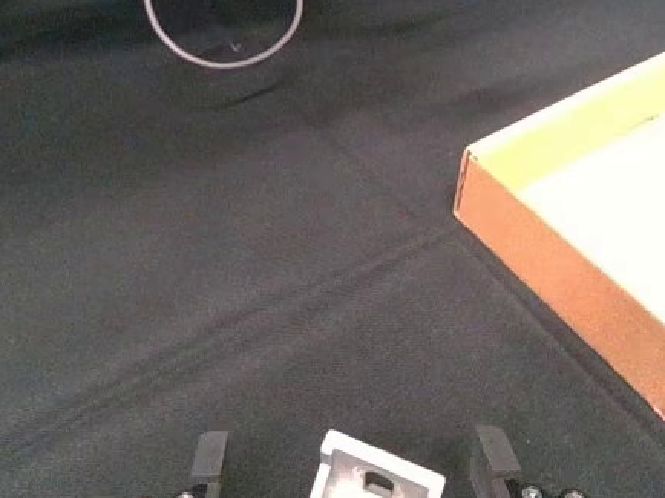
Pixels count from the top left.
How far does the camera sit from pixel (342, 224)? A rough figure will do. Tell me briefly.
Around 28 centimetres.

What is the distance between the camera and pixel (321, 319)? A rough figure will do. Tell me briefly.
Looks like 25 centimetres.

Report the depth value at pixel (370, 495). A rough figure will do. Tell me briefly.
Estimated at 19 centimetres.

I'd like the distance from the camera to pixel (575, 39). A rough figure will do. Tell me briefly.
37 centimetres from the camera.

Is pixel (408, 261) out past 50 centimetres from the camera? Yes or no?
no

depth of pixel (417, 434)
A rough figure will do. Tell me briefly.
Looks like 22 centimetres.

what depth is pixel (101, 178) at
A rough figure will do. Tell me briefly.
About 29 centimetres from the camera.

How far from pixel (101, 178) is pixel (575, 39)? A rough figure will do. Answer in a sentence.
I'd say 29 centimetres.

